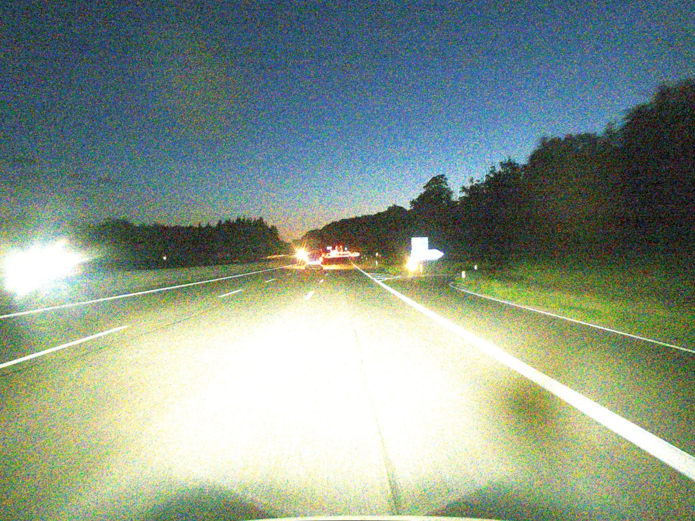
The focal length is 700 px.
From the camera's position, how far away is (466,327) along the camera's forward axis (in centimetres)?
1641

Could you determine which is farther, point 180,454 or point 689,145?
point 689,145

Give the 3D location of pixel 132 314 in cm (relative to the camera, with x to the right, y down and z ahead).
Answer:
(-576, 138, 1882)

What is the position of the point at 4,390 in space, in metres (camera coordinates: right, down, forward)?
(-3.88, 1.41, 7.95)

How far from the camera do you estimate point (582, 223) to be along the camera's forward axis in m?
37.0

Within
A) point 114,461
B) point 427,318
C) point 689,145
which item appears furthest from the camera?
point 689,145

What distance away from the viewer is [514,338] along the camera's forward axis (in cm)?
1394

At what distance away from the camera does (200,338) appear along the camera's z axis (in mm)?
13300

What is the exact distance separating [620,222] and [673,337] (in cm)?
2122

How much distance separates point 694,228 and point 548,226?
54.6 ft

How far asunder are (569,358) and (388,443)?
6.19 m

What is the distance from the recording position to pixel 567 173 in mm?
47127

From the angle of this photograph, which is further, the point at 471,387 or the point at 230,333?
the point at 230,333

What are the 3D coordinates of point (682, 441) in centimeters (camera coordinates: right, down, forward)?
(287, 148, 601)

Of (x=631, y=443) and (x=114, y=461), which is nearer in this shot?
(x=114, y=461)

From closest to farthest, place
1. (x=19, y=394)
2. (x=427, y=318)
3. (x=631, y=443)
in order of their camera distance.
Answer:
(x=631, y=443), (x=19, y=394), (x=427, y=318)

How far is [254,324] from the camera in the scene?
16303mm

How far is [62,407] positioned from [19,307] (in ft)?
52.3

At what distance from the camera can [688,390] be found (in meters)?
8.55

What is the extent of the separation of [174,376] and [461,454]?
4757 mm

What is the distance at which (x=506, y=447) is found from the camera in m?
5.77

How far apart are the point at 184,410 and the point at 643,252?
25.3m

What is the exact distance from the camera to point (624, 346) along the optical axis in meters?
12.9
